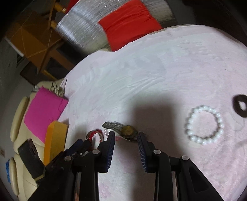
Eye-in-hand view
[INFO] distance from camera to the spot at pixel column 179, row 43: 20.7 cm
[INFO] the watch at column 123, row 129 depth value: 17.8 cm
[INFO] the spot at pixel column 87, row 62 vs the spot at pixel column 70, row 132 depth delta: 20.3 cm
[INFO] measured depth of the spot at pixel column 178, row 143: 11.7 cm
[INFO] depth of the spot at pixel column 83, row 67: 53.8 cm
[INFO] straight-line distance the watch at column 123, row 129 to the spot at pixel column 179, row 43: 30.0 cm
[INFO] the spot at pixel column 82, row 43 vs the spot at pixel column 153, row 180 nearer: the spot at pixel column 153, row 180
